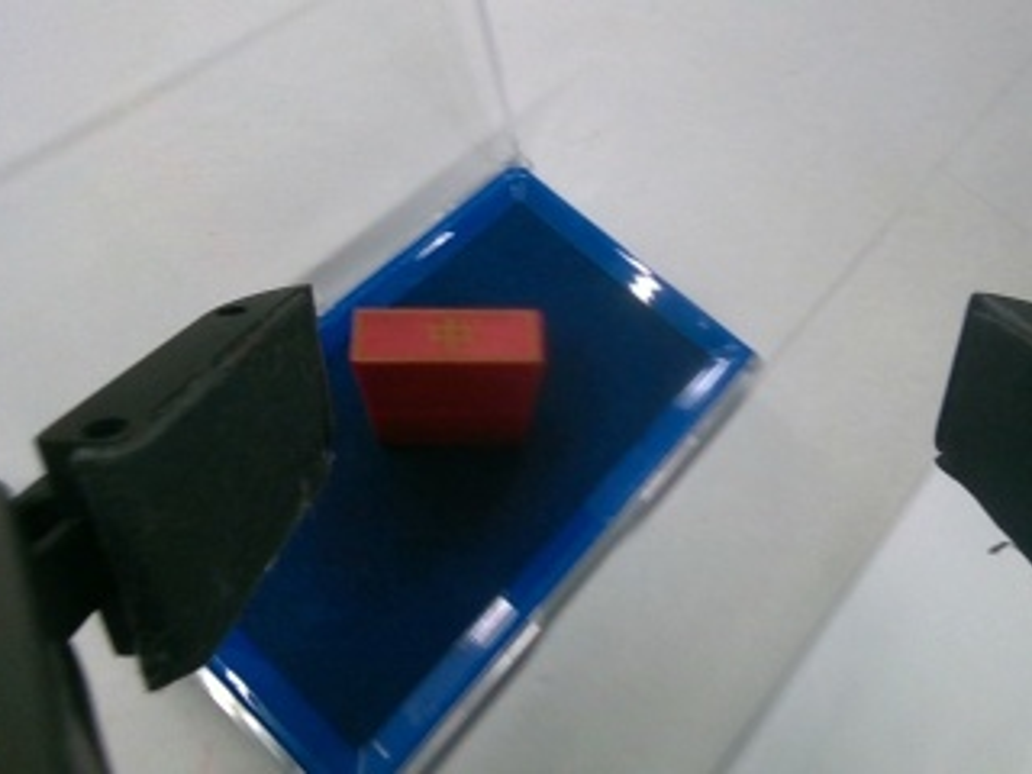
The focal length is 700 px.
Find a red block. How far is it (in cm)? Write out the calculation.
Pixel: (449, 375)
Endpoints: (356, 375), (543, 375)
Size in the image = 543 - 356 = 187 px
Real size ≈ 3.2 cm
Depth = focal length × real size / size in the image = 700 × 3.2 / 187 = 12.0 cm
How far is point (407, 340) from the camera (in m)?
0.118
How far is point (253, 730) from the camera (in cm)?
14.1
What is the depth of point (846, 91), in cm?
24.6
